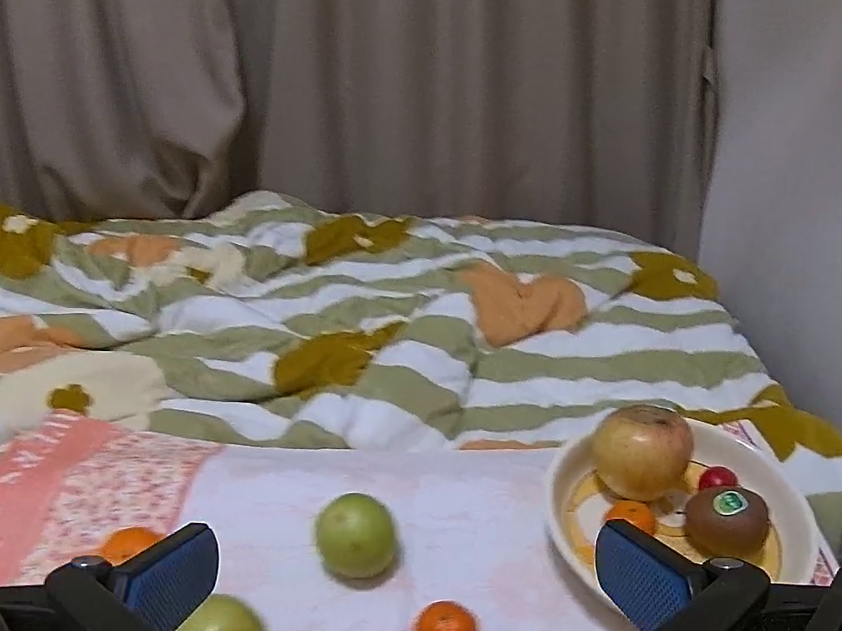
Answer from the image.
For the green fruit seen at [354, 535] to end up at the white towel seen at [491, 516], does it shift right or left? right
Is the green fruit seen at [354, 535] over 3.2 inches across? no
